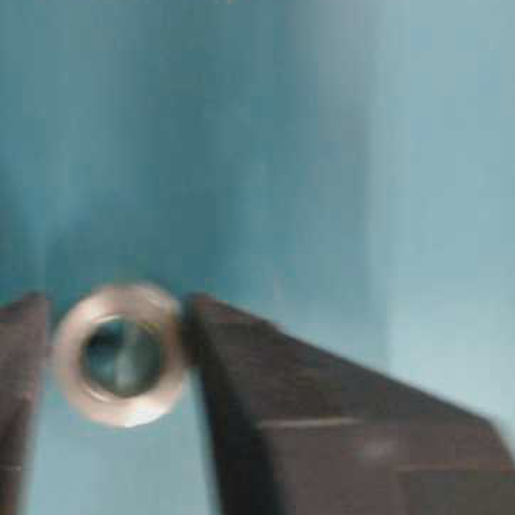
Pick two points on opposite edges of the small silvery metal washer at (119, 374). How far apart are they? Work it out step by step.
Actual size: about 2.2 cm
Edges: (116, 284), (122, 425)
Size in the image = sqrt((122 - 116)^2 + (425 - 284)^2) = 141 px
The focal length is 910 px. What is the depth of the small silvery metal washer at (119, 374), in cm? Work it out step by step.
Distance from the camera = focal length * actual size / size in the image = 910 * 2.2 / 141 = 14.2 cm
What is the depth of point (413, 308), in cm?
15.1
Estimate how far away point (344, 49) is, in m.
0.146
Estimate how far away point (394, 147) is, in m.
0.148
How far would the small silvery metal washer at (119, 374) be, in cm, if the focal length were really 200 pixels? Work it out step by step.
Distance from the camera = focal length * actual size / size in the image = 200 * 2.2 / 141 = 3.1 cm
